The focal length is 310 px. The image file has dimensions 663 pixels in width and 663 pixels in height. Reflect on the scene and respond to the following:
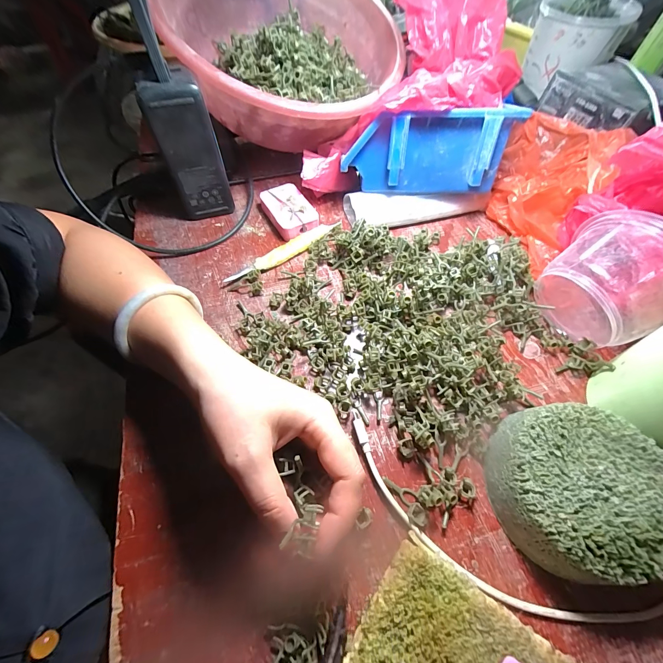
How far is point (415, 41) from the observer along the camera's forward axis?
0.313 metres

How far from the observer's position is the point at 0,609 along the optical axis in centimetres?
14.4

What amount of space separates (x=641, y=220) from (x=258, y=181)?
390 mm

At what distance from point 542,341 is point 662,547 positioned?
0.516ft

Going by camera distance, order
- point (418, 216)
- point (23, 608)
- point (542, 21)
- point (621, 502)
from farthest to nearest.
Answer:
point (542, 21), point (418, 216), point (621, 502), point (23, 608)

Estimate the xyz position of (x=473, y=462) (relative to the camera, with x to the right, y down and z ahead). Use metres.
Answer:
(0.109, 0.100, 0.235)

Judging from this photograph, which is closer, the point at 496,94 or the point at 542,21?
the point at 496,94

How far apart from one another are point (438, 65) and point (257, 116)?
19.7 centimetres

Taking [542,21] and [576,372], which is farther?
[542,21]

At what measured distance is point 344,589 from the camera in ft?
0.642

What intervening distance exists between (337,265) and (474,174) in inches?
6.81

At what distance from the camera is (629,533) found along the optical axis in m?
0.177

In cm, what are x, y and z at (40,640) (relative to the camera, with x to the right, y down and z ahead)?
(-14.3, 15.2, 15.1)

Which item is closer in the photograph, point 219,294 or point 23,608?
point 23,608

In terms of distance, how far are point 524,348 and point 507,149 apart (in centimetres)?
28.2

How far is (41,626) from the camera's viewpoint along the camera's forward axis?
0.155 m

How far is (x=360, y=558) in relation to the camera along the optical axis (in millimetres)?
204

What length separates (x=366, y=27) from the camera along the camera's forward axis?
1.304ft

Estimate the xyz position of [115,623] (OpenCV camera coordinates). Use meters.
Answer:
(-0.132, 0.179, 0.187)

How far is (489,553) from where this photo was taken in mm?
207

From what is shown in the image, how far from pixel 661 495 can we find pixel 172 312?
1.105ft

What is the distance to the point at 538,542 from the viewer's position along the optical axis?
19.1 cm

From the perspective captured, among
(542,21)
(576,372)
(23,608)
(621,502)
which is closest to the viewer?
(23,608)
